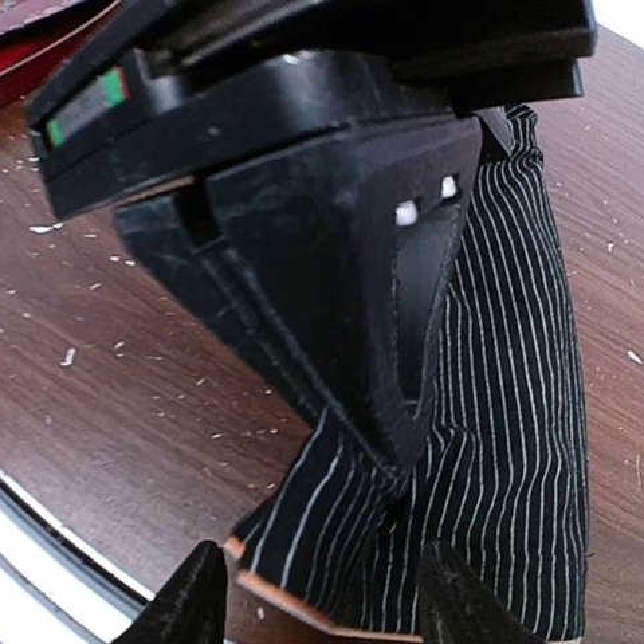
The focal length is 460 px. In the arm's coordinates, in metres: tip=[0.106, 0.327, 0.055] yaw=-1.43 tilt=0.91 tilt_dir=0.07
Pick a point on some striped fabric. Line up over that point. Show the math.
Striped fabric: pixel (511, 482)
Where the gripper would land: (310, 558)
Gap right in the image ~ 0.072 m
Gap up in the image ~ 0.022 m
Image right, in the arm's axes = (cos(yaw), sin(yaw)) = (cos(-1.43), sin(-1.43)) = (0.140, -0.990)
Image up, in the arm's axes = (-sin(yaw), cos(yaw)) = (0.990, 0.140)
Move = gap right * image right + gap up * image up = 0.072 * (0.140, -0.990) + 0.022 * (0.990, 0.140) = (0.032, -0.068) m
New position = tip + move = (0.106, 0.327) + (0.032, -0.068) = (0.138, 0.259) m
Length of the move = sqrt(0.032**2 + (-0.068)**2) = 0.075 m
Lined up before moving (within 0.02 m)? 0.075 >= 0.02, so no
